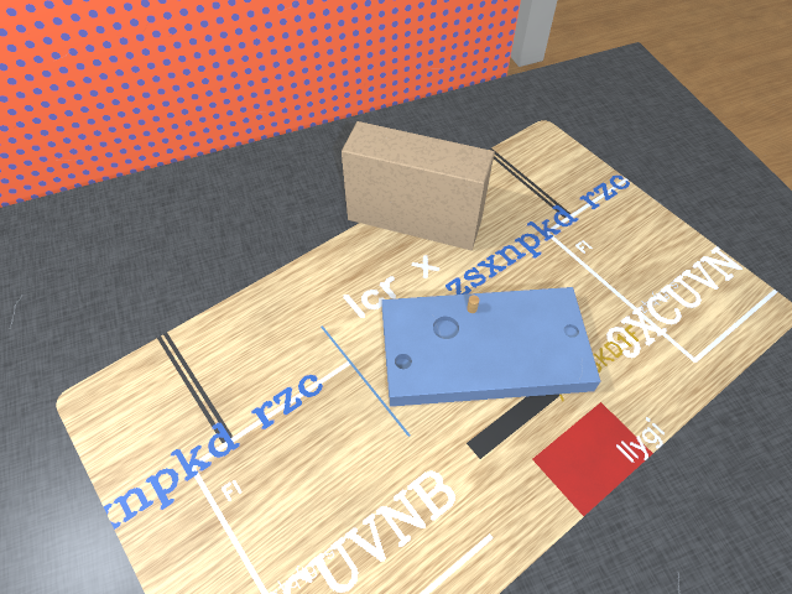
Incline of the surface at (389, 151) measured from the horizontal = 0°
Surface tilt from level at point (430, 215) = 90°
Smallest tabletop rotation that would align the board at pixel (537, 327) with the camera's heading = 85°
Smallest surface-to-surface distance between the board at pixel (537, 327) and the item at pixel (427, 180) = 4.9 centimetres
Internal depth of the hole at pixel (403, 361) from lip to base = 0.7 centimetres
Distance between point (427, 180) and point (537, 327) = 12.8 centimetres
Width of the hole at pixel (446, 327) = 1.8 centimetres
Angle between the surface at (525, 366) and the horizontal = 0°
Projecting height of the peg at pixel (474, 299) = 1.2 centimetres
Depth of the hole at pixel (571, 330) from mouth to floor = 0.4 centimetres
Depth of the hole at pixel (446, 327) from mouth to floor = 0.6 centimetres
